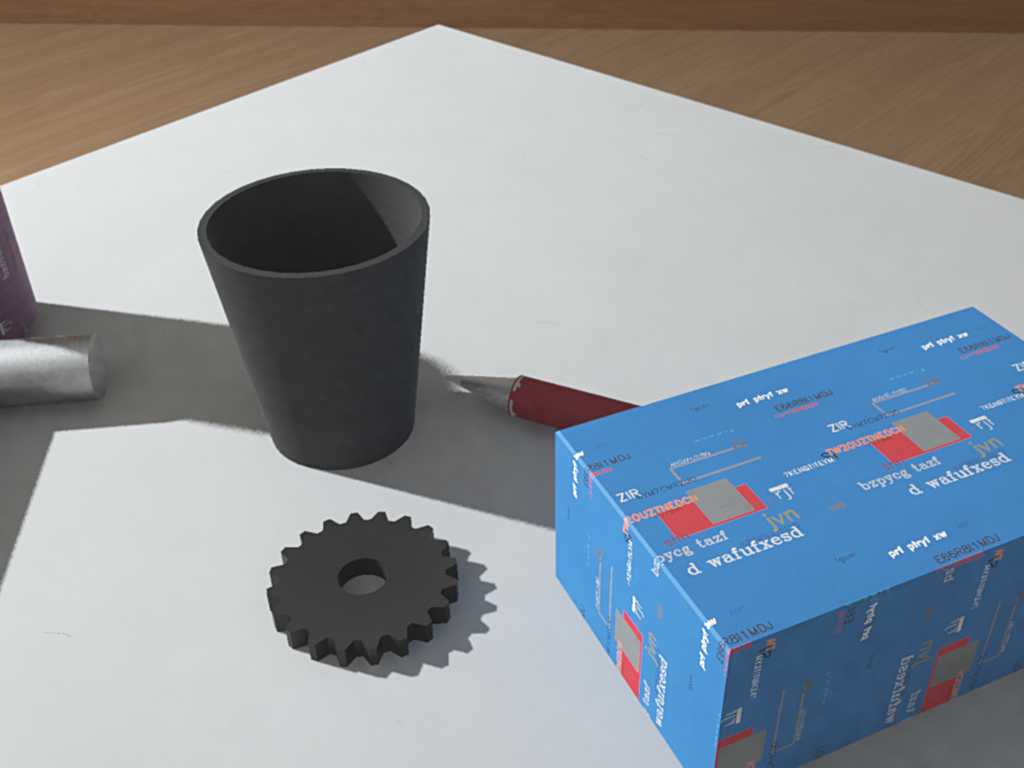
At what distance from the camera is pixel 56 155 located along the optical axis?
8.414ft

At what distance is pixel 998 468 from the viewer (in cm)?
32.0

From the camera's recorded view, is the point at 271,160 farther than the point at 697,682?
Yes

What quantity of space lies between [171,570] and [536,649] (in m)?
0.127

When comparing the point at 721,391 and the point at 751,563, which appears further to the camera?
the point at 721,391

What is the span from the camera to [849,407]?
1.127 feet

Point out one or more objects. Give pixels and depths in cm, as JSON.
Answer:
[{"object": "cup", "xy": [325, 324], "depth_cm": 37.3}]

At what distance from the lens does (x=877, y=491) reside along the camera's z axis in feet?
1.027

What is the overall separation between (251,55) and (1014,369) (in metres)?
2.961

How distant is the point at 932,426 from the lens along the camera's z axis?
1.100ft

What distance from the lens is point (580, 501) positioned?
33.4 cm

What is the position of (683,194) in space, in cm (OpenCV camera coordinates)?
(9.0, -9.9, 59.4)

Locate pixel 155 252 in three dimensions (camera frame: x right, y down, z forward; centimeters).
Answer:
(-17.4, -6.4, 55.7)

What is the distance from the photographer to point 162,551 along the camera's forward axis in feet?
1.275

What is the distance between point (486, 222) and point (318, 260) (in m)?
0.155

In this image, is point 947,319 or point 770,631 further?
point 947,319

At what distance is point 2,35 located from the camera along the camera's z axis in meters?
3.228

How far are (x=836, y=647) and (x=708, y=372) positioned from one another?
0.631ft
